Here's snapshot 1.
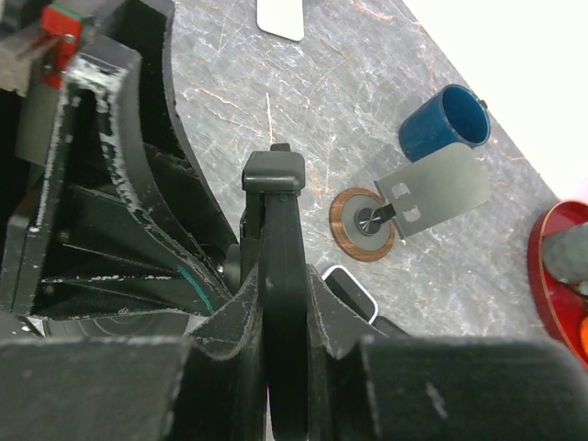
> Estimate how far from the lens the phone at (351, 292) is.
396 millimetres
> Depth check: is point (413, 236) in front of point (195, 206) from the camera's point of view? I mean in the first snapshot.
Nope
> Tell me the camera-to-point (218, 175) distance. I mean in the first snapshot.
384 millimetres
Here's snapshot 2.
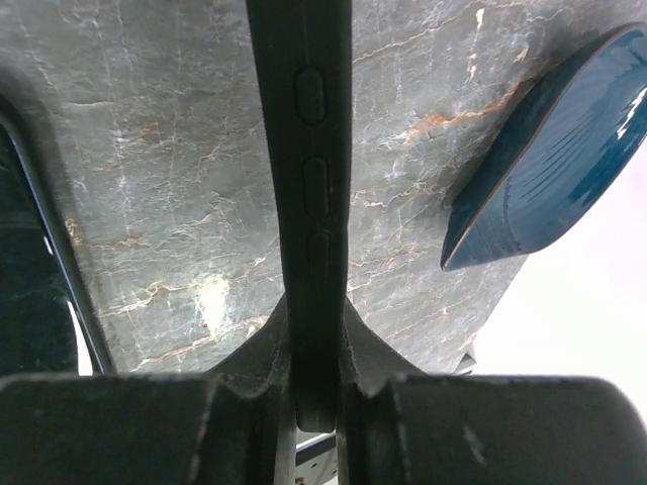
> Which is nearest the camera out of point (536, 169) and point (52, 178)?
Point (52, 178)
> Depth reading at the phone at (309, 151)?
59 millimetres
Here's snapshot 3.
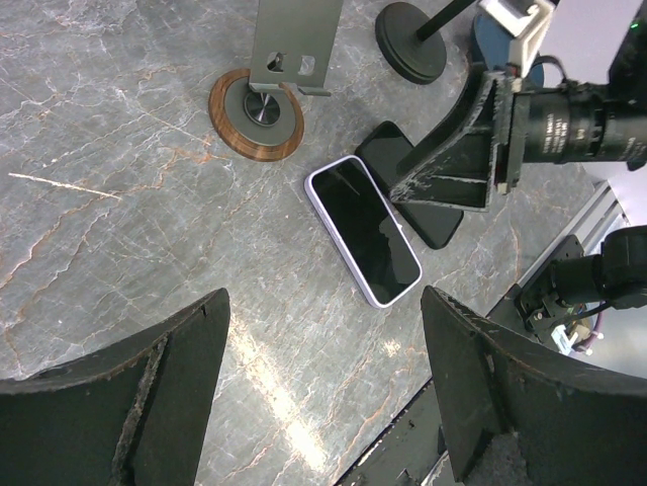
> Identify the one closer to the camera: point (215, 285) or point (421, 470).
Point (215, 285)
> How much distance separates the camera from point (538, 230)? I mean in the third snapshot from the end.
563 millimetres
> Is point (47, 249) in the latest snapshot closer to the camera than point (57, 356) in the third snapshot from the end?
Nope
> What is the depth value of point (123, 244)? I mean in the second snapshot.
141 millimetres
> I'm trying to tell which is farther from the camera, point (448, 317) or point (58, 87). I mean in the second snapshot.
Point (448, 317)
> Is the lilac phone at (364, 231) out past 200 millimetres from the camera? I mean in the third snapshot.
Yep
